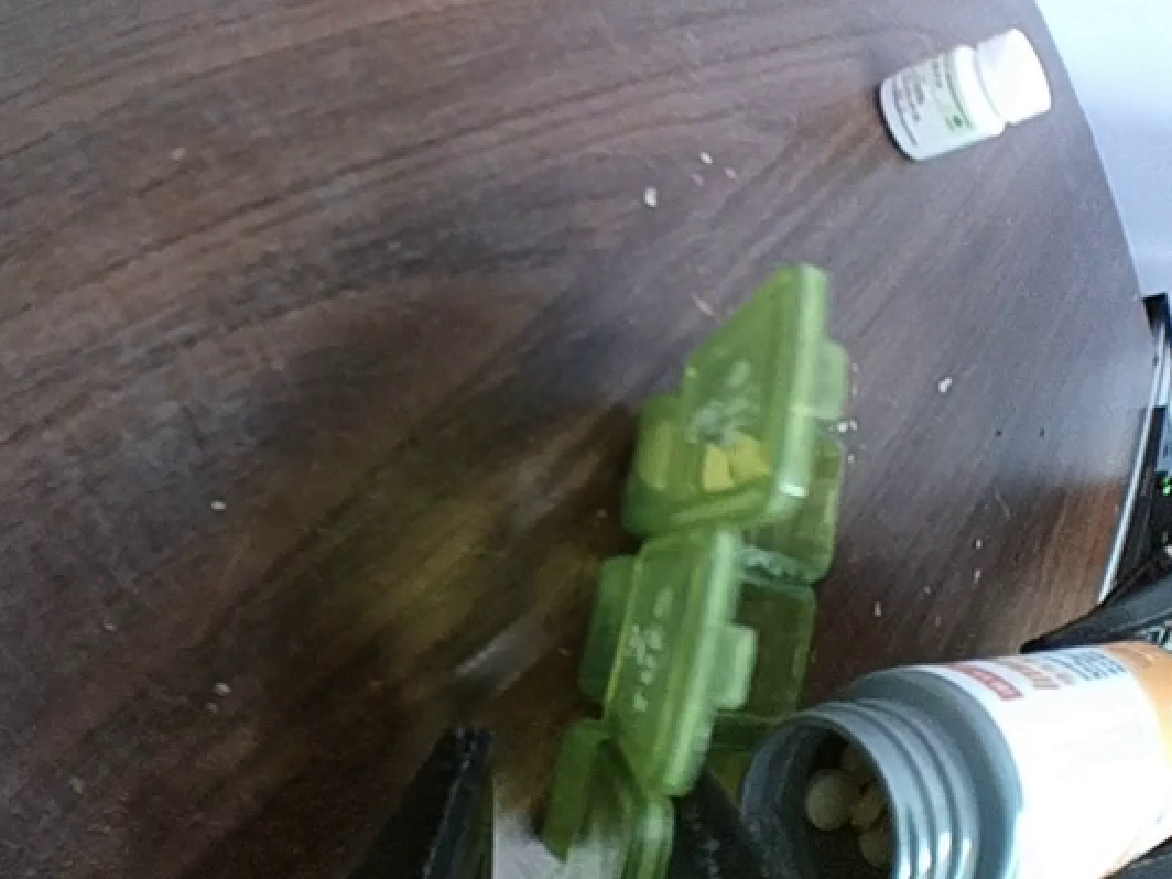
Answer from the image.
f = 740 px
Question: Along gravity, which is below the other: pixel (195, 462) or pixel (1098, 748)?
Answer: pixel (195, 462)

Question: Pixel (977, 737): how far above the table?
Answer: 2.4 inches

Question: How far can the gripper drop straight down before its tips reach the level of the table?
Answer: 0.9 inches

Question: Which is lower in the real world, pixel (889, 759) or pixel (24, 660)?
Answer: pixel (24, 660)

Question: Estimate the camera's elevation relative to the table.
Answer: 4.1 inches

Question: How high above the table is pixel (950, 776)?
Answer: 2.3 inches

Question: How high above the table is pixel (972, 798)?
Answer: 2.4 inches

